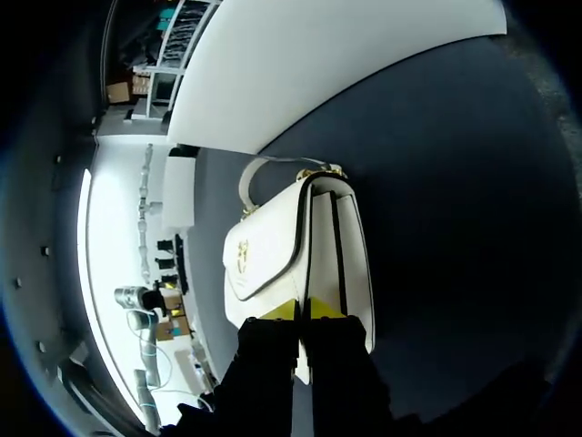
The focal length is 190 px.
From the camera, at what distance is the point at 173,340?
2193 mm

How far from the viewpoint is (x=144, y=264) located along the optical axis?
1657 millimetres

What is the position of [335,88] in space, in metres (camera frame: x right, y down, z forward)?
(0.035, -0.140, 0.158)

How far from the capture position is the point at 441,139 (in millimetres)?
100

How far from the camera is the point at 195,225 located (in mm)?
716

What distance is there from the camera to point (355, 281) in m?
0.133

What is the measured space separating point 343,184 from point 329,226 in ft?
0.106

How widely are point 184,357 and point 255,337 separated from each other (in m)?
3.634

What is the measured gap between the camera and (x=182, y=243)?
1864 mm

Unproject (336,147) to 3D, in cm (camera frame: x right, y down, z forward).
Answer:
(3.4, -7.6, 17.4)

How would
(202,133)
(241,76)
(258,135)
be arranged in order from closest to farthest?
1. (241,76)
2. (202,133)
3. (258,135)

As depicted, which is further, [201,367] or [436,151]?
[201,367]

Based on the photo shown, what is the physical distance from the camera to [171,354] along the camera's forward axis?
2.100 m

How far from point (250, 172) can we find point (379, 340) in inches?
11.47

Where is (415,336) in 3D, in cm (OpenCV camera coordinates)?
(9.0, 8.7, 11.3)

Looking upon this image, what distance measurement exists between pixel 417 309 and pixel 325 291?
7.4cm

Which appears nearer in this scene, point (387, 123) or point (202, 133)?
point (387, 123)

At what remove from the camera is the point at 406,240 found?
126mm

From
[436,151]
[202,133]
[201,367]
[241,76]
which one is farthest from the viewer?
[201,367]

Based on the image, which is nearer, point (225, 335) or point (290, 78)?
point (290, 78)

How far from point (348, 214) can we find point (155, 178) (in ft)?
11.687

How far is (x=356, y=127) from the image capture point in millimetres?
154
